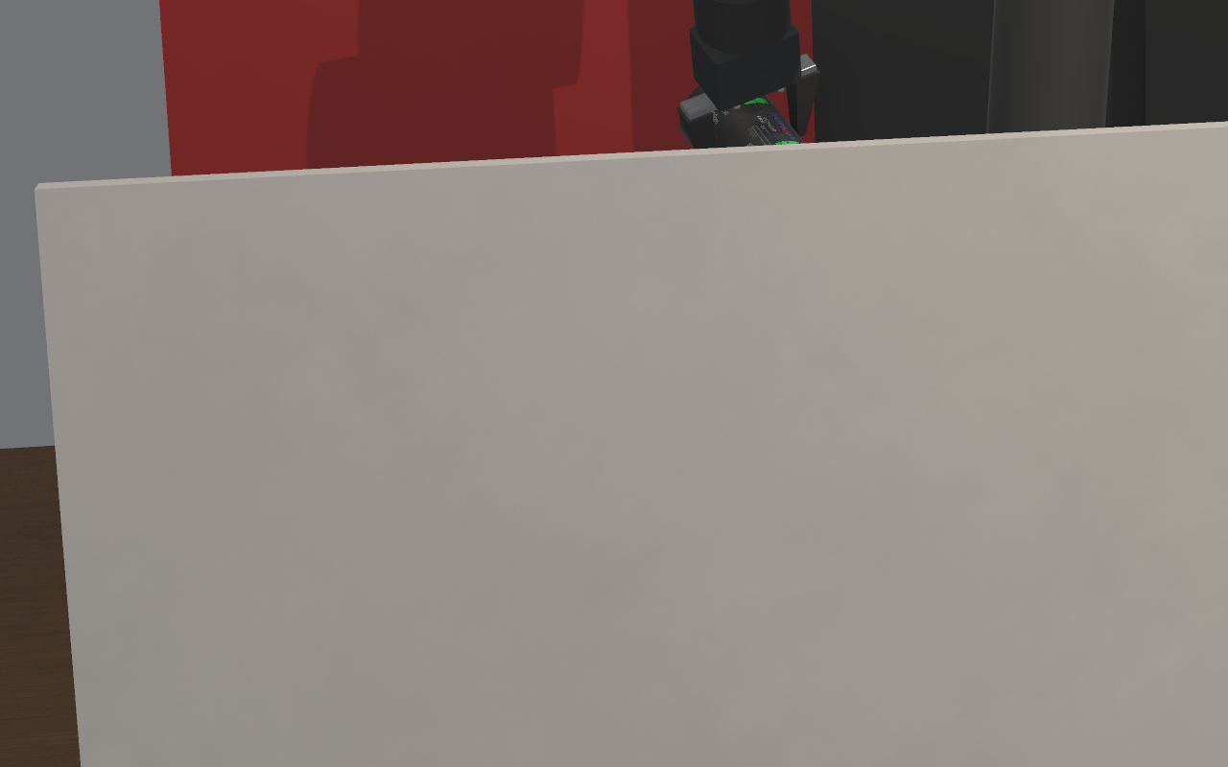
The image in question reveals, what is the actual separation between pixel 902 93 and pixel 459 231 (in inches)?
34.50

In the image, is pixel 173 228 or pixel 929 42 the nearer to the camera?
pixel 173 228

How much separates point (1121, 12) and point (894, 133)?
0.583 feet

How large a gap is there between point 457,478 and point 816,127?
878mm

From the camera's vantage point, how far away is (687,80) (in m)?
2.20

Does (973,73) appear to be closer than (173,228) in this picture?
No

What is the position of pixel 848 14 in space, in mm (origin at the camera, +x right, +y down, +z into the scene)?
(165, -259, 1979)

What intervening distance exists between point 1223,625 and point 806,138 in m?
1.04

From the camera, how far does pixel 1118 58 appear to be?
76.25 inches

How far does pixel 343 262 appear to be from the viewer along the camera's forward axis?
3.788 ft

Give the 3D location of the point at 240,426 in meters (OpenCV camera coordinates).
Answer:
(-0.154, 0.018, 1.163)

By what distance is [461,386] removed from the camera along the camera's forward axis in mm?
1170

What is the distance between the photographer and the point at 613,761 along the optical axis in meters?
1.21

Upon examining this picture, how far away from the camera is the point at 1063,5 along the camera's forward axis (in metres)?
1.63

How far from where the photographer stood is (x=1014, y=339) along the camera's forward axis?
3.911 feet

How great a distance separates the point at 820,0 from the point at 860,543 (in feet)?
2.79

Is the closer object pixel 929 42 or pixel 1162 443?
pixel 1162 443

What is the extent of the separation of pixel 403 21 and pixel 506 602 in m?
1.05

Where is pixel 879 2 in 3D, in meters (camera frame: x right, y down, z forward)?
(0.185, -0.267, 1.971)

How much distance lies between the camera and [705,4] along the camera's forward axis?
1870 millimetres

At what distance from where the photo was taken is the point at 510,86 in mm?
2189
